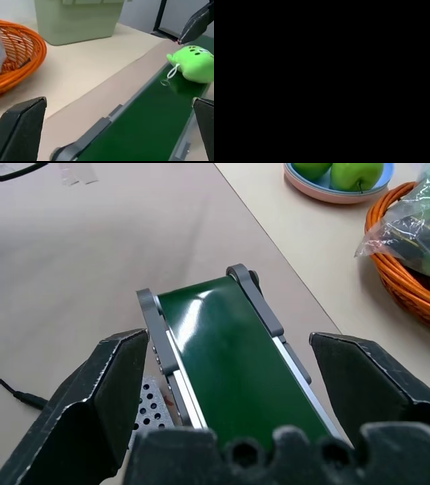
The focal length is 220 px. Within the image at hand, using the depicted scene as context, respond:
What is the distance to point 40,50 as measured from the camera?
15.73 inches

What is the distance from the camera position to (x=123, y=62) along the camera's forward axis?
0.583 m

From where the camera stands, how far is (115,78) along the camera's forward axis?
1.643ft

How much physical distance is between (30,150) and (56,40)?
52.5cm

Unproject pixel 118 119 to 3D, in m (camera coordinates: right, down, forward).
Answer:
(0.014, 0.048, 0.275)

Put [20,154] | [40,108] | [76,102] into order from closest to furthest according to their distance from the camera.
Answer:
[20,154] < [40,108] < [76,102]

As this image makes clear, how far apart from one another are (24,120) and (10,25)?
0.449 meters

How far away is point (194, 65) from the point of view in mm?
355

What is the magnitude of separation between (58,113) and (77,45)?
30.2 cm

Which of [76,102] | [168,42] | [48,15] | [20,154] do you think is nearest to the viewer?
[20,154]

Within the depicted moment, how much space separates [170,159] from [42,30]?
483 millimetres

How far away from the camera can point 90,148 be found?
22.7 cm

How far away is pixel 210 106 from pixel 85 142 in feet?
0.544

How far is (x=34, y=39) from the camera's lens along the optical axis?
0.439 m

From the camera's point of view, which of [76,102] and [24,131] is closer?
[24,131]

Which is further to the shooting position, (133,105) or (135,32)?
(135,32)

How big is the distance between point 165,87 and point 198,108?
0.865ft

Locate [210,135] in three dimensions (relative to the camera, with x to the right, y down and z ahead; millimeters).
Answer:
(42, 23, 89)

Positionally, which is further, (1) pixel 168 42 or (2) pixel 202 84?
(1) pixel 168 42

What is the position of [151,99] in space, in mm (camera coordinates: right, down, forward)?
(65, 28, 323)

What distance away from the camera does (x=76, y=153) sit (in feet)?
0.710

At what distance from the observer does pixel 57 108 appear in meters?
0.373

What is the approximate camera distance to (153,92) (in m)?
0.339
